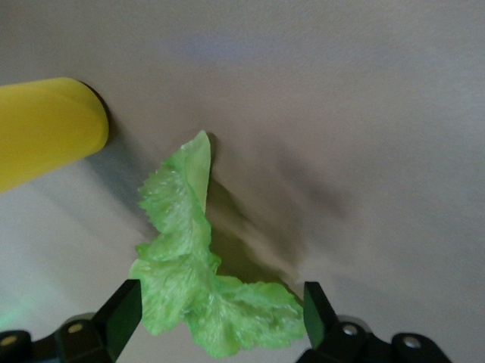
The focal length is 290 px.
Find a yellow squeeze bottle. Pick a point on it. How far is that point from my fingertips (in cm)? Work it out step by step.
Where the fingertips would meet: at (225, 289), depth ~ 16.4 cm
Yellow squeeze bottle: at (53, 119), depth ~ 14.6 cm
Ahead = object depth - fingertip depth = 14.6 - 16.4 = -1.8 cm
Right of the fingertips ~ -8.5 cm
Down from the fingertips ~ -9.2 cm
Straight-line distance = sqrt(ahead**2 + right**2 + down**2) = sqrt((-1.8)**2 + (-8.5)**2 + (-9.2)**2) = 12.7 cm
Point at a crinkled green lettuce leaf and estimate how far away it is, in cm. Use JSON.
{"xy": [231, 315], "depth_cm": 19.7}
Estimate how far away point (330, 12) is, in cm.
11.6
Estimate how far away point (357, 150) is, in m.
0.135
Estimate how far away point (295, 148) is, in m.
0.146
